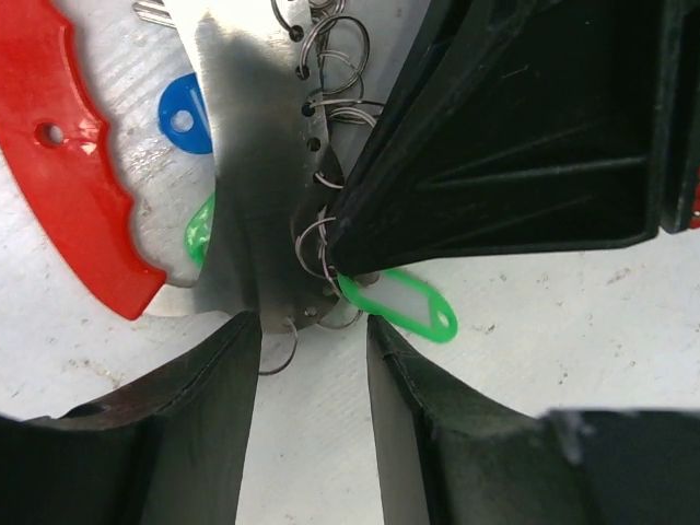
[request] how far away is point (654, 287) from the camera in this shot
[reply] 199 mm.
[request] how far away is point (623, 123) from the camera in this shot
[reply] 99 mm.
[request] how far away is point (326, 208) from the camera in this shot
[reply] 150 mm.
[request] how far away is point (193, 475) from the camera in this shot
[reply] 78 mm.
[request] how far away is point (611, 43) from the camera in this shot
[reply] 91 mm.
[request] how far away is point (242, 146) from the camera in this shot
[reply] 138 mm.
